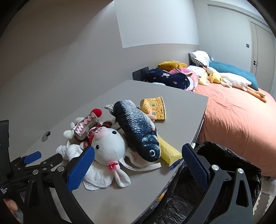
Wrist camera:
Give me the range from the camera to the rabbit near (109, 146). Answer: 18.9 centimeters
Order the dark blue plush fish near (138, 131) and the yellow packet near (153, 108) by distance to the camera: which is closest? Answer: the dark blue plush fish
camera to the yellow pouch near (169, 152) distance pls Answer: 20.9 centimeters
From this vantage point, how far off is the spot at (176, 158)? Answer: 19.8 centimeters
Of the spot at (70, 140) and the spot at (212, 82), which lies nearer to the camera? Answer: the spot at (70, 140)
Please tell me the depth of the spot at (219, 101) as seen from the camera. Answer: 79.9 centimeters
